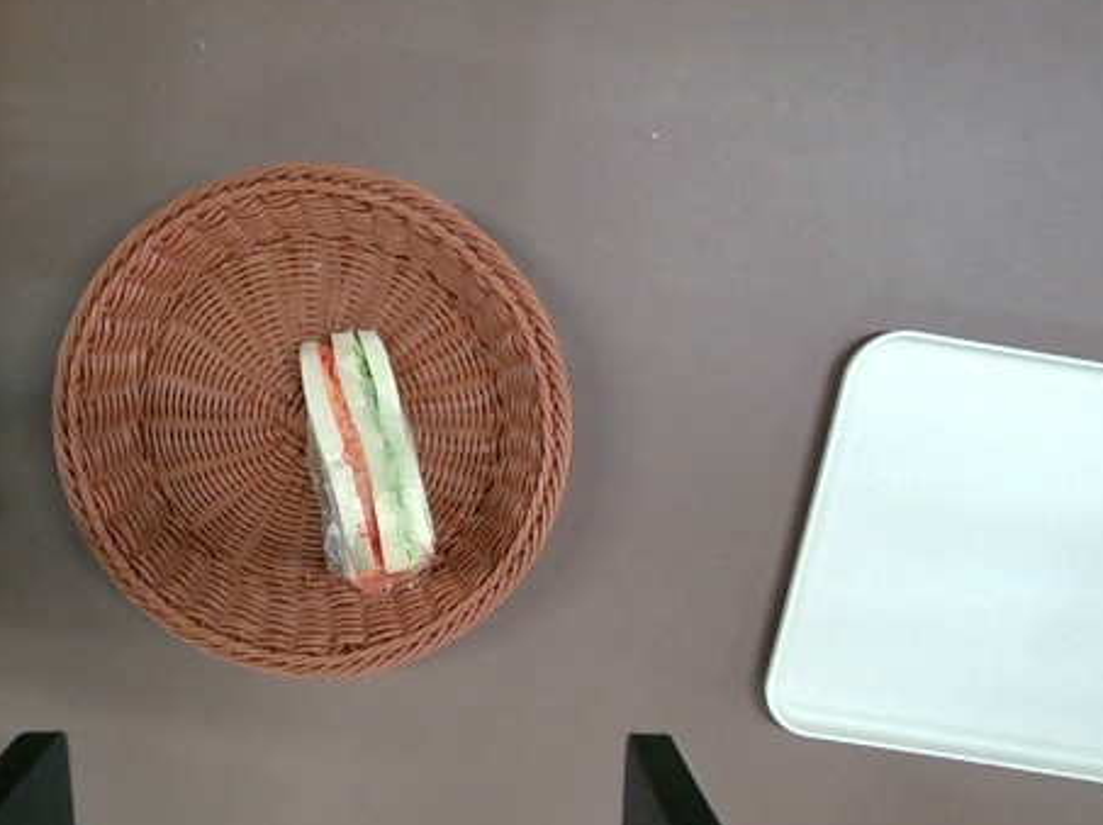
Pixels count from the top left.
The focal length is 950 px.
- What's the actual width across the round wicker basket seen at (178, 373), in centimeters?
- 29.3 centimeters
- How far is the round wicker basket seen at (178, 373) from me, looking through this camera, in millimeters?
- 571 millimeters
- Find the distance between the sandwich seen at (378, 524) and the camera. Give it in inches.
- 18.9 inches
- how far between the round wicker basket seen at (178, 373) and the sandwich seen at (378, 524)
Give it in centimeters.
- 17.6 centimeters
